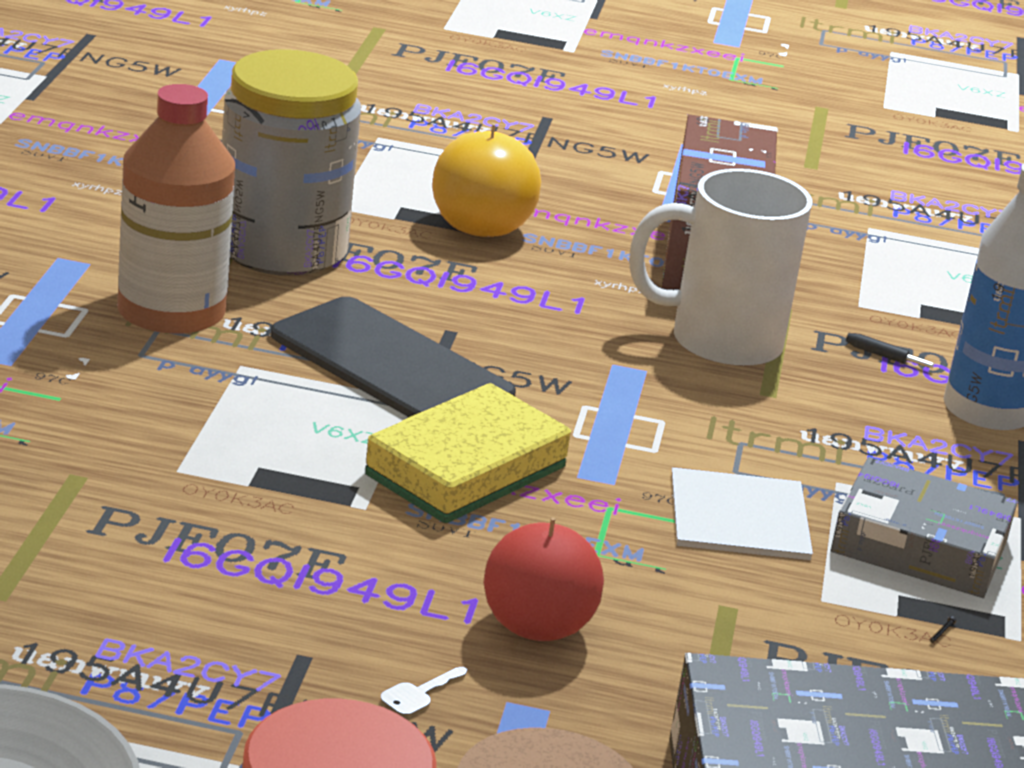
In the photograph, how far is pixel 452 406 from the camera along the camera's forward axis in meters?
1.38

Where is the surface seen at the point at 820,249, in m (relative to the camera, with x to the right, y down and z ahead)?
(0.217, -0.094, 1.686)

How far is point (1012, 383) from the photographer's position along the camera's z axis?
147.4cm

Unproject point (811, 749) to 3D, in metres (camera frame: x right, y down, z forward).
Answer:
(0.137, 0.167, 1.097)

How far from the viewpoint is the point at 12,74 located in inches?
70.26

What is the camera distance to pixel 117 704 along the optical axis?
1.15 meters

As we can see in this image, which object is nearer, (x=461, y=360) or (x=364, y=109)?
(x=461, y=360)

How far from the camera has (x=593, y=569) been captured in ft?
4.00

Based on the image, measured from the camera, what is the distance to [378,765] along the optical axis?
97.3 cm

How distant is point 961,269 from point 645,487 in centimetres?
41.0

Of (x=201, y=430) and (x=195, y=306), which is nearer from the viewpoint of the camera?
(x=201, y=430)

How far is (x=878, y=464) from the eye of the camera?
1380 mm

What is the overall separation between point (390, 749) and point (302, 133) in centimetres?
60.8

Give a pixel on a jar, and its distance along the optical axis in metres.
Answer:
(291, 160), 1.510 metres

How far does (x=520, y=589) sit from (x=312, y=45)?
805mm

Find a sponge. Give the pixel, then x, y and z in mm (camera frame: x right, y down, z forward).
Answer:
(466, 452), at (-25, 38, 1341)

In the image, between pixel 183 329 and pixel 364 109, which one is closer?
pixel 183 329

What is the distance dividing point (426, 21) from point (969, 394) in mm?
676

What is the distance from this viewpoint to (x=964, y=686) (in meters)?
1.15
